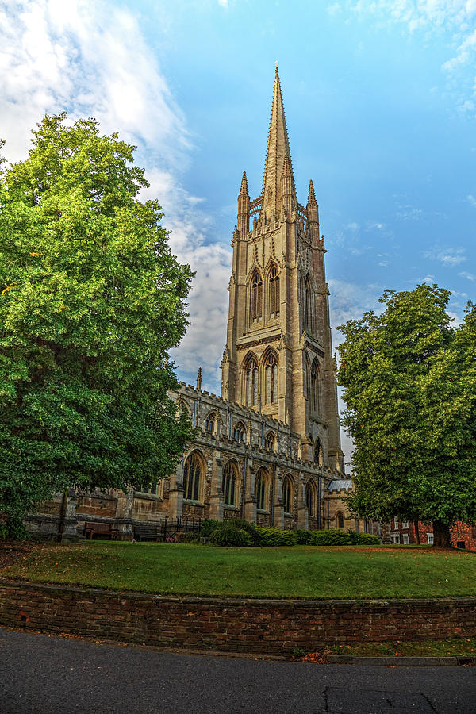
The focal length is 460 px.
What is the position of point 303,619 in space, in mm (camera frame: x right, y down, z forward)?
(1171, 4706, 8273)

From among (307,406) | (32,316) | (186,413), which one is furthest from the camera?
(307,406)

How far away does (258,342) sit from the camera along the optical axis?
62.2 metres

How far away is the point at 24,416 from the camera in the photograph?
41.4 feet

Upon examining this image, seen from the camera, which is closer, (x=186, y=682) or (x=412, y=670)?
(x=186, y=682)

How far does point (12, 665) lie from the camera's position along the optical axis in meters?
6.48

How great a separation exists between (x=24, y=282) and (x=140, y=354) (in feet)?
12.0

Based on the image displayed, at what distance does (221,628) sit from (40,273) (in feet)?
31.7

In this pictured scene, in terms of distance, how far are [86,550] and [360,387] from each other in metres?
14.5

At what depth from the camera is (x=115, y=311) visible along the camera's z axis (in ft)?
46.0

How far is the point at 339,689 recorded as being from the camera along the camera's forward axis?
21.0 feet

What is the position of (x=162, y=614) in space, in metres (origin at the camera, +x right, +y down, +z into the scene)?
(-1.37, 4.67, 8.39)

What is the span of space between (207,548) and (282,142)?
72710 millimetres

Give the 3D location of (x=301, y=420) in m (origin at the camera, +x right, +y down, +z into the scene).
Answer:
(7.62, 7.53, 55.19)

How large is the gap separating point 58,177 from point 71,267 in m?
4.26

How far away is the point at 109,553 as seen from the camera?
1302 centimetres

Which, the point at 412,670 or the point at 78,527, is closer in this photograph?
the point at 412,670

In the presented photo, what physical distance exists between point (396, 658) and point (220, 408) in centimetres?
4030

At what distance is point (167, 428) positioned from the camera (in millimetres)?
16078

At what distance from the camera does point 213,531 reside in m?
23.1

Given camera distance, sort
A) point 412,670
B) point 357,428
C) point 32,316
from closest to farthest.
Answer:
point 412,670 → point 32,316 → point 357,428

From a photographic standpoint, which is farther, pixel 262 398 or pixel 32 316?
pixel 262 398

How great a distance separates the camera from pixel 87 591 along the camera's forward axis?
341 inches
